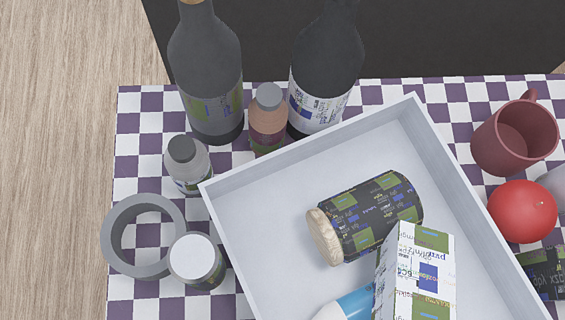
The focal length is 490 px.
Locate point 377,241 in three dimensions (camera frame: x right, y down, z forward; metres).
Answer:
(0.111, 0.095, 0.572)

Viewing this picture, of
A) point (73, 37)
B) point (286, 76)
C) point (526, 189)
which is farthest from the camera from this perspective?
point (73, 37)

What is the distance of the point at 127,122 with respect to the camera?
0.674 m

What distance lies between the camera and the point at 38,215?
1.277 metres

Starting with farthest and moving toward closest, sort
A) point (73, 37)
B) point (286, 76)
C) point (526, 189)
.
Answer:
point (73, 37), point (286, 76), point (526, 189)

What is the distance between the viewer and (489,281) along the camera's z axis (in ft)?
2.062

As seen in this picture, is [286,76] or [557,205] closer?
[557,205]

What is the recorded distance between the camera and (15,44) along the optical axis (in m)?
1.429

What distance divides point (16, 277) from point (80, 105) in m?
0.482

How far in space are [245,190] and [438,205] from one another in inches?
10.21

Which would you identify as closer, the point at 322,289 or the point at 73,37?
the point at 322,289

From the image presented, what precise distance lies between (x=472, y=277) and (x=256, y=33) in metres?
0.667

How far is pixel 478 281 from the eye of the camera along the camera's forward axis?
62.8 cm

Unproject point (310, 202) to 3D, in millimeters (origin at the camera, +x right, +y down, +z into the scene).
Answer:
(38, 56, 649)

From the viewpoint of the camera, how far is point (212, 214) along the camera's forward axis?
0.564m

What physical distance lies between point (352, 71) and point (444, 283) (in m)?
0.238

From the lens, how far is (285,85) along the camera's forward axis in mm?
705

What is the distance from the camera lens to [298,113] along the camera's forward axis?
59.3cm

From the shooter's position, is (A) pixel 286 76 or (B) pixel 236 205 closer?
(B) pixel 236 205

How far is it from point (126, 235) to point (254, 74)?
68.4 cm

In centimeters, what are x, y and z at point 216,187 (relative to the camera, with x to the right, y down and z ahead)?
(-8.0, 3.3, 59.8)

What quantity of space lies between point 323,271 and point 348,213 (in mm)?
101

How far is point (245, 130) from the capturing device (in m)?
0.680
